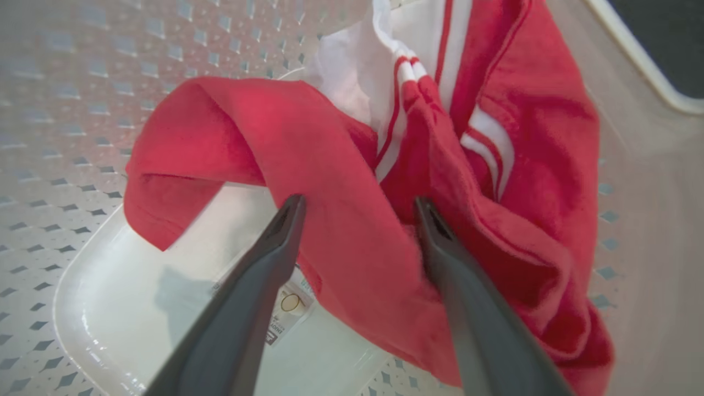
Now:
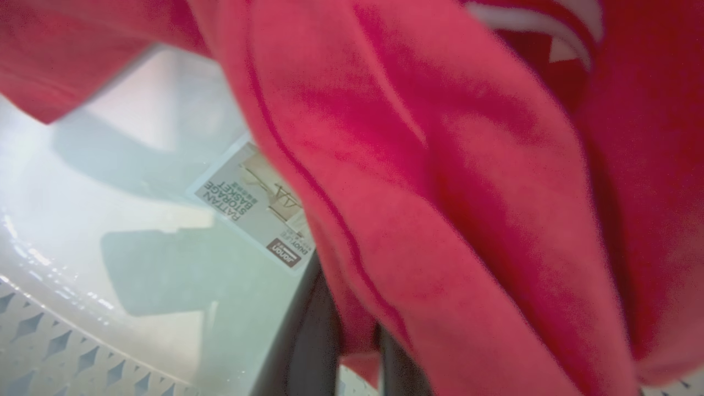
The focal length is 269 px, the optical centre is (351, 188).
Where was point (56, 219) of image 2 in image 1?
[112, 319]
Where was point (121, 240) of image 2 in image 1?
[151, 334]
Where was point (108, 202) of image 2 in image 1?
[147, 306]
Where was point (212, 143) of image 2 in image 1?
[219, 260]
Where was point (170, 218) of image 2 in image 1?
[186, 316]
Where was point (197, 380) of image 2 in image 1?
out of view
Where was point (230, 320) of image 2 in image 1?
out of view
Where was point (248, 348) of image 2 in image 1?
out of view
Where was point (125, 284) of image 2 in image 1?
[149, 371]
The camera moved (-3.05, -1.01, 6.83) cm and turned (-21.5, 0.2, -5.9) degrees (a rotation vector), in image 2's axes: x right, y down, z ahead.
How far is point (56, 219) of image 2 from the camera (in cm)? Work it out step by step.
Match in image 1: (112, 319)
Lens distortion: too large to triangulate
Depth ≈ 10.4 cm
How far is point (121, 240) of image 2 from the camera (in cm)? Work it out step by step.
Match in image 1: (151, 334)
Lens distortion: too large to triangulate
Depth ≈ 12.0 cm
